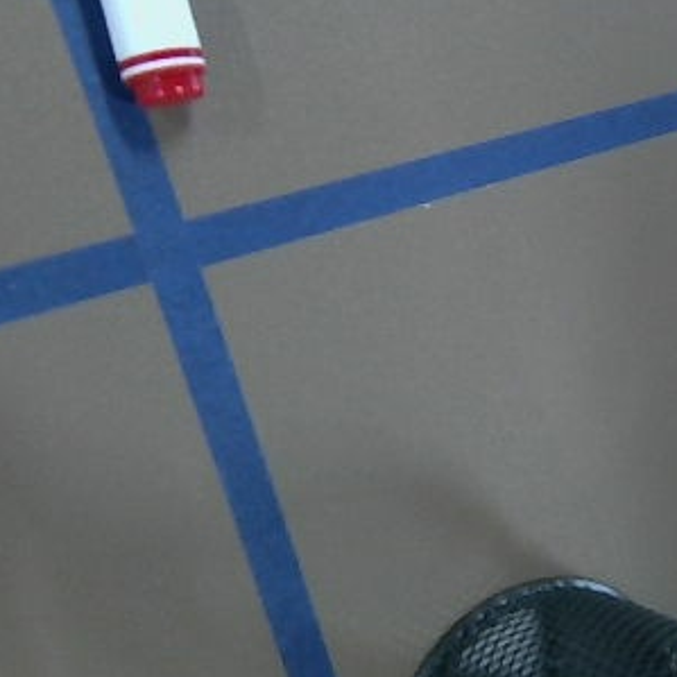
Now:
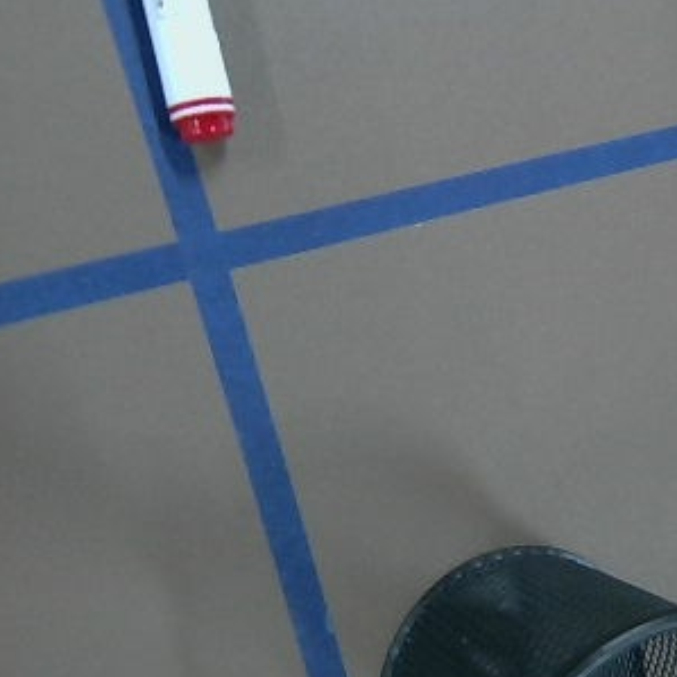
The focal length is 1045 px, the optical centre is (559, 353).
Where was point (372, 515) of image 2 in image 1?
[382, 557]
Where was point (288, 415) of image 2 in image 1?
[279, 445]
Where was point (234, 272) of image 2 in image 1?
[206, 271]
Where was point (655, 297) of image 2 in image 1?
out of view
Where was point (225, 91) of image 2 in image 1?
[192, 41]
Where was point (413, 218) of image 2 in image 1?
[419, 198]
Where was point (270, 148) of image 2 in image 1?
[246, 113]
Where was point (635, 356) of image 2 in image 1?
[666, 352]
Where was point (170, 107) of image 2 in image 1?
[122, 62]
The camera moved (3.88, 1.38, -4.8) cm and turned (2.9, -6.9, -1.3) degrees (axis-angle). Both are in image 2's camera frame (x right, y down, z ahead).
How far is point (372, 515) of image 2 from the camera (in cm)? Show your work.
Match in image 1: (382, 557)
Lens distortion: small
Without the rotation = (382, 557) rotated by (-2.9, 6.9, 1.3) degrees = (503, 607)
Parallax in x = 503 - 372 = 131 px
Pixels from centre = 503 - 559 = -56 px
Depth = (focal length × move right - pixels from centre × move ahead) / parallax = (1045 × 3.88 - (-56) × (-4.8)) / 131 = (4054.6 - 268.8) / 131 = 3785.8 / 131 = 28.9 cm
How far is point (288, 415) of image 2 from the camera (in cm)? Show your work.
Match in image 1: (279, 445)
Lens distortion: small
Without the rotation = (279, 445) rotated by (-2.9, 6.9, 1.3) degrees = (407, 491)
Parallax in x = 407 - 288 = 119 px
Pixels from centre = 407 - 559 = -152 px
Depth = (focal length × move right - pixels from centre × move ahead) / parallax = (1045 × 3.88 - (-152) × (-4.8)) / 119 = (4054.6 - 729.6) / 119 = 3325 / 119 = 27.9 cm
